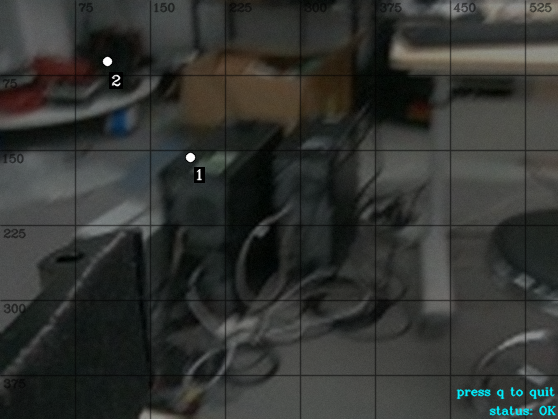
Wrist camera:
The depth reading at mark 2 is 3.3 m.
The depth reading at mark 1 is 1.7 m.
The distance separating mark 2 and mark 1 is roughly 1.7 m.
